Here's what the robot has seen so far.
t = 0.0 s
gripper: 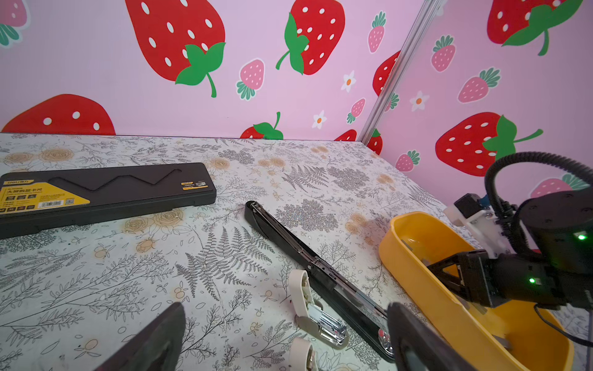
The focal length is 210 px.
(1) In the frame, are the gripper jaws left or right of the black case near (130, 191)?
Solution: Right.
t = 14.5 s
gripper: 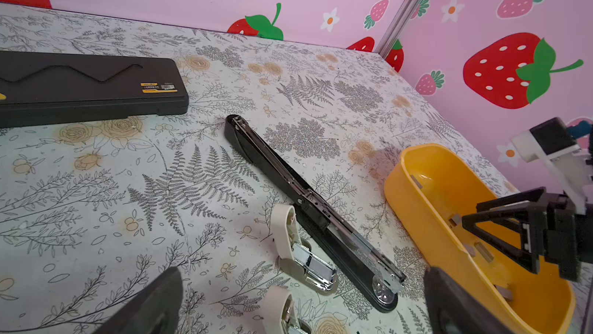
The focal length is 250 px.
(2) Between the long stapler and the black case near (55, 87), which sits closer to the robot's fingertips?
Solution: The long stapler.
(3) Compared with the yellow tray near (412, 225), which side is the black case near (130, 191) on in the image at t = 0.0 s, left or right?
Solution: Left.
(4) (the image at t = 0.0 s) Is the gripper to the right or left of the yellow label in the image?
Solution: Right.
